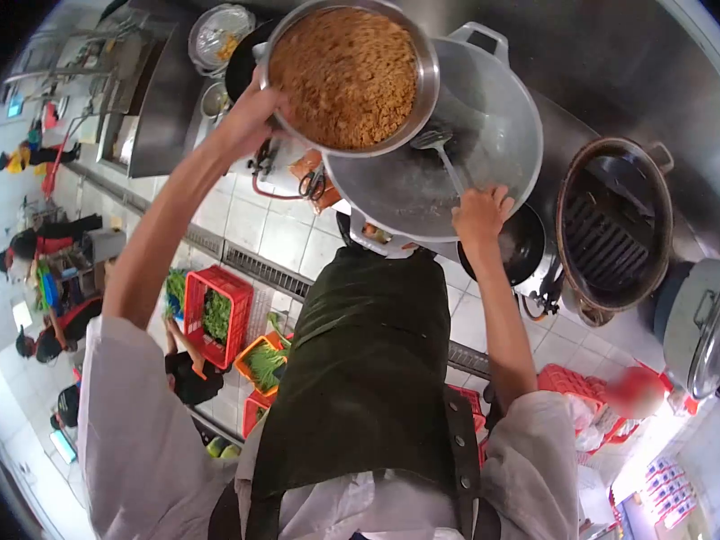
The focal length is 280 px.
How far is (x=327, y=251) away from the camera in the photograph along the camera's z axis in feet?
5.08

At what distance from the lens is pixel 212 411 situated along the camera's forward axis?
2202 mm

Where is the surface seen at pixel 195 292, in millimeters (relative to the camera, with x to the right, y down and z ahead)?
(-1159, 145, 1694)

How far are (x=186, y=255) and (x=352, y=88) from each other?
200.3 centimetres

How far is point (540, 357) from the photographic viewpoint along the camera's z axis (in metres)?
1.47

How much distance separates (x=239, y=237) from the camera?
1.69 meters

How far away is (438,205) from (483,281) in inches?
9.60

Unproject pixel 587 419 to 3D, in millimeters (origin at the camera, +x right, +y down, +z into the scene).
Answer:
(1324, 874, 1029)

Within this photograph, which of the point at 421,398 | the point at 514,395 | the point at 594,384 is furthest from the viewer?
the point at 594,384

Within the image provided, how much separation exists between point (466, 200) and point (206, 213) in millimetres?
1744

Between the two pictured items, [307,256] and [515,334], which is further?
[307,256]

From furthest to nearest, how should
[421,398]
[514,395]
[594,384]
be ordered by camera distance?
[594,384], [514,395], [421,398]

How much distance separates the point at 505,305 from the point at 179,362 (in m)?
1.94

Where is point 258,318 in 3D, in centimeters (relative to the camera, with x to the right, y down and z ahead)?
(-72.0, 33.6, 183.9)

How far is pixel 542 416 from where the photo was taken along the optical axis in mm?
262

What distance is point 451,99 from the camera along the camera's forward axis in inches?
20.39

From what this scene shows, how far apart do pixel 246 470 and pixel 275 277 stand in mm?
1615

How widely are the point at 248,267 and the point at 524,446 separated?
5.865 ft

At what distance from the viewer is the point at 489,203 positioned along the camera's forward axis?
40.4 cm

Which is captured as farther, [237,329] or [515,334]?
[237,329]

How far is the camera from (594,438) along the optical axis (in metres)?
1.07

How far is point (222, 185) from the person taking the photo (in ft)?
5.09

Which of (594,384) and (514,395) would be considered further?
(594,384)
